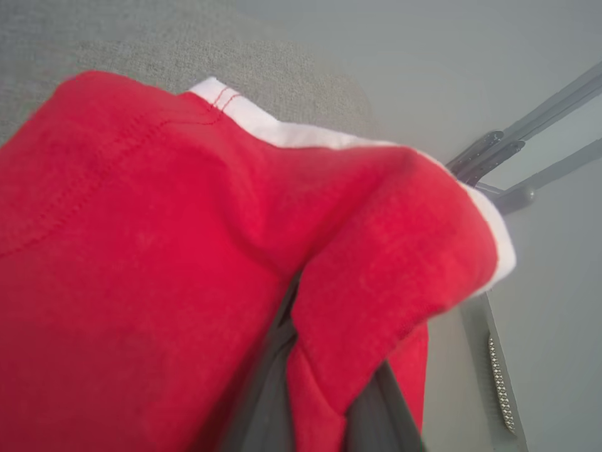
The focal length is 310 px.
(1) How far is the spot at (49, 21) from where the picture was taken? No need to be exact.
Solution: 8 in
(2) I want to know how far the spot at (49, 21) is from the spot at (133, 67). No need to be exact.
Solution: 2 in
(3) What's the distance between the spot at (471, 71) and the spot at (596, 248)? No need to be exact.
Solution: 15 in
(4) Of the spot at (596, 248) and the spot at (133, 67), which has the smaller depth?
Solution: the spot at (133, 67)
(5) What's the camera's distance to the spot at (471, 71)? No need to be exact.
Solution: 22 in
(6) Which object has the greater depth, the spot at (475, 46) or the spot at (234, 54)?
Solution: the spot at (475, 46)
